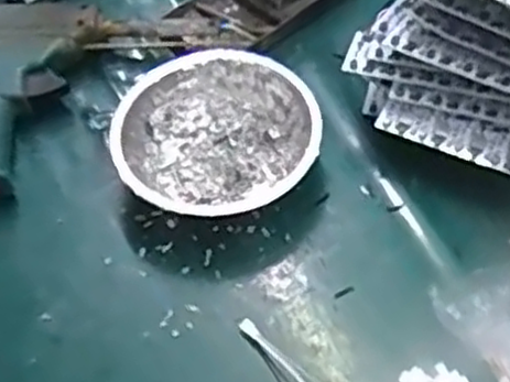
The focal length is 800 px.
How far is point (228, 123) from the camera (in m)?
0.50
